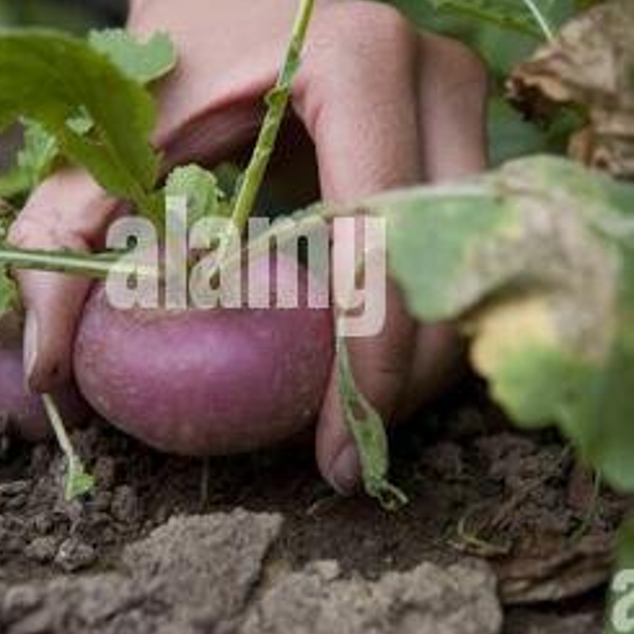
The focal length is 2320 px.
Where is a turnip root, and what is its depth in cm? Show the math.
Location: (208, 368)
Opposite edges: (76, 379), (332, 360)
Size in the image = √((332 − 76)² + (379 − 360)²) = 257 px
Actual size ≈ 5.5 cm
Distance = focal length × actual size ÷ size in the image = 2320 × 5.5 ÷ 257 = 49.6 cm
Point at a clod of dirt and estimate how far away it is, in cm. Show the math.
Location: (379, 622)
Opposite edges: (244, 627), (500, 617)
Size in the image = √((500 − 244)² + (627 − 617)²) = 256 px
Actual size ≈ 5.0 cm
Distance = focal length × actual size ÷ size in the image = 2320 × 5.0 ÷ 256 = 45.3 cm
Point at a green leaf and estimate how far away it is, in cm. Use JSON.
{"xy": [42, 97], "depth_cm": 46.8}
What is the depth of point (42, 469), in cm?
52.2
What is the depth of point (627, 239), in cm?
42.0
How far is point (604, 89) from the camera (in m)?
0.454
